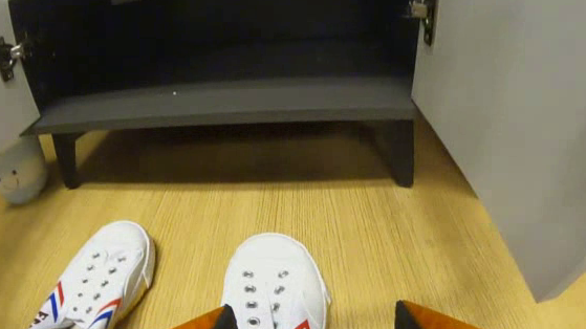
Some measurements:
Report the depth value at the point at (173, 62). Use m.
About 0.492 meters.
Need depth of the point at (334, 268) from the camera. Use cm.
About 30.9 centimeters.
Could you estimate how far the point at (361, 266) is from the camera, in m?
About 0.310 meters.
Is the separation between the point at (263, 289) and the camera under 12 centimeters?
Nope.
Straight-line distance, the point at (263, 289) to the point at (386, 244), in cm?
About 14.9 centimeters.
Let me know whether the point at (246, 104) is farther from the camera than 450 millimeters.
Nope.
